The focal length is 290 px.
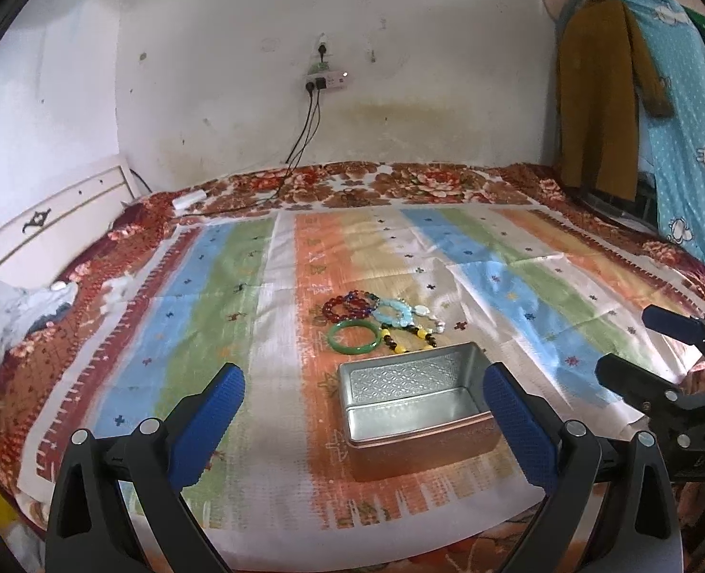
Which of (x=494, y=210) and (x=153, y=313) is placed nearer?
(x=153, y=313)

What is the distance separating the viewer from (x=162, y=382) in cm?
30.8

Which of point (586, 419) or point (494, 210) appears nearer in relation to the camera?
point (586, 419)

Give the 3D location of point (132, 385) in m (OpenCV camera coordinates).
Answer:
(-0.297, 0.133, 0.295)

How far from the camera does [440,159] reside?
1.181 m

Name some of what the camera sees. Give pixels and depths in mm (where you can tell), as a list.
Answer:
- light blue bracelet [394,314]
- white charger [189,199]: 990 mm
- dark red bead bracelet [347,305]
- yellow-and-brown beaded string [409,340]
- striped cloth [215,304]: 468 mm
- green bangle [353,339]

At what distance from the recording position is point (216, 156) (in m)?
1.062

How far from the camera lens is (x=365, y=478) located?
213 millimetres

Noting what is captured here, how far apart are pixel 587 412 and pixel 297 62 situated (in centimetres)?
132.2

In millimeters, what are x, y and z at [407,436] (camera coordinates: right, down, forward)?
(39, 108, 190)

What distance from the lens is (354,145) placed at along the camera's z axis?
44.07 inches

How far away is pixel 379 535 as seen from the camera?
17.1 cm

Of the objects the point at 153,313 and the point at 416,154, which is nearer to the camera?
the point at 153,313

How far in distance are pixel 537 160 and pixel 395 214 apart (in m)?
1.004

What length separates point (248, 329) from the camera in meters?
0.410

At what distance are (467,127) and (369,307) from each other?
3.629 ft

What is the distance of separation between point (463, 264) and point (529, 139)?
3.714ft

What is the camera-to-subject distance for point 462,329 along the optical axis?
0.397 metres
